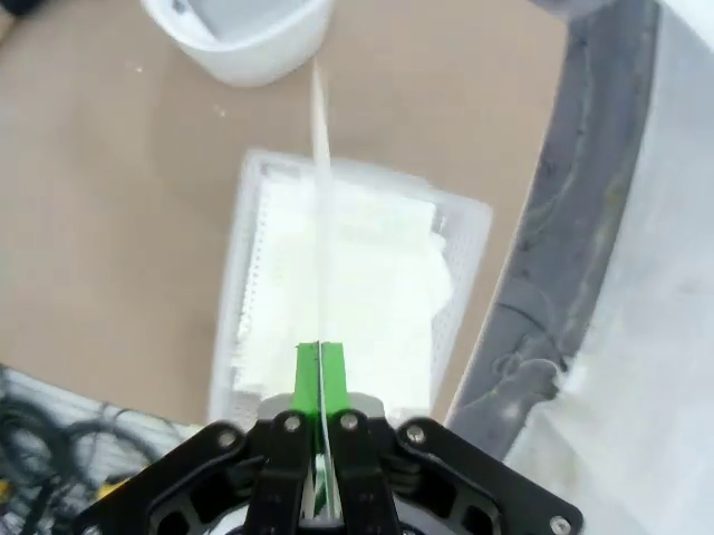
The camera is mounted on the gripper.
Prompt: What's the camera depth reading for the spot at <331, 145>?
Response: 378 mm

Prompt: What's the camera depth reading for the spot at <129, 220>?
Response: 368 mm

Prompt: What's the camera depth reading for the spot at <73, 421>?
Response: 563 mm

